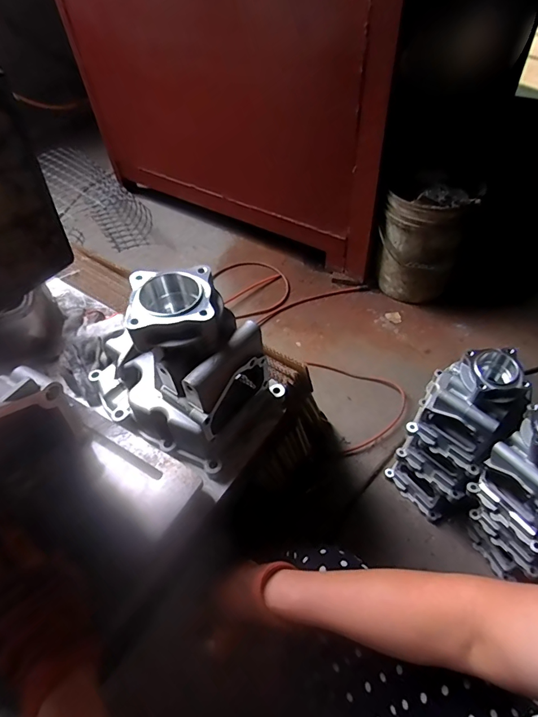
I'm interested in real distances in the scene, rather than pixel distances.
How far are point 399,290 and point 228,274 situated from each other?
639 millimetres

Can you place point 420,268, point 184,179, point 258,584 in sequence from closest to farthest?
point 258,584 < point 420,268 < point 184,179

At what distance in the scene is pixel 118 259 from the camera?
1.682 m

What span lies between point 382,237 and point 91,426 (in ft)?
3.635

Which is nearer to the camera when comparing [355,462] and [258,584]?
[258,584]

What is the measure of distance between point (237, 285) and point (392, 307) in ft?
1.918

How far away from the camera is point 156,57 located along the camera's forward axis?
1418 millimetres

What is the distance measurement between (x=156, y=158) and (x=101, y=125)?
28.2 centimetres

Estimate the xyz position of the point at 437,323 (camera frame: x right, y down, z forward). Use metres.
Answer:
(0.590, -0.123, 1.421)

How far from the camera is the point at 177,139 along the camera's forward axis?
5.270 feet

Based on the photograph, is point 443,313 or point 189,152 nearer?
point 443,313

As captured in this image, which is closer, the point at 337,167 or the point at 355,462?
the point at 355,462

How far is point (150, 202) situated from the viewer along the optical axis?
1.851m

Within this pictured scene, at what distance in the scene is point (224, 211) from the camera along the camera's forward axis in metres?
1.713

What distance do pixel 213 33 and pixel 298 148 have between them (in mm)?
411

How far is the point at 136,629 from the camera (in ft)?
1.631

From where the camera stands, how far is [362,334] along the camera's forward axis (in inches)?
54.82

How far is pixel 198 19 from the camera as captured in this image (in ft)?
4.055

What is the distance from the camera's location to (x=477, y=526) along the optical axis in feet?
2.997

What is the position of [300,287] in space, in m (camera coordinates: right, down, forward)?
(0.120, -0.270, 1.550)

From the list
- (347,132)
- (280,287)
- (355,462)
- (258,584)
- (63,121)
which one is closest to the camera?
(258,584)

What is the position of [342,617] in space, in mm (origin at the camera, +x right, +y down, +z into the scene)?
(71, 245, 394)

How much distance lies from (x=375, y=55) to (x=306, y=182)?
1.533 feet
